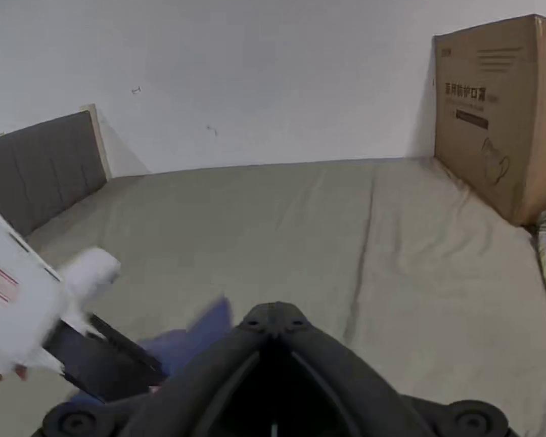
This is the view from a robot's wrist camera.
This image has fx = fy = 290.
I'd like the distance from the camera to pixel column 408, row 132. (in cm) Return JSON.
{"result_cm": 103.7}
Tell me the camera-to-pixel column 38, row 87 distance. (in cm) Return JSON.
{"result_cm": 112.0}
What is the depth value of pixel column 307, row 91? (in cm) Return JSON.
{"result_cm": 101.8}
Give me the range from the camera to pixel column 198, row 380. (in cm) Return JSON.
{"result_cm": 6.6}
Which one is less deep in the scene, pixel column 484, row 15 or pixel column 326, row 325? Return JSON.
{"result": "pixel column 326, row 325"}
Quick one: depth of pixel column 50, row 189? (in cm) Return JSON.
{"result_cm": 89.4}
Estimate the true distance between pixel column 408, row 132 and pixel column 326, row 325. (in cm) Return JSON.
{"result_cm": 92.9}
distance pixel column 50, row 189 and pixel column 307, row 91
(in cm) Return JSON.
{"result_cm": 107.8}
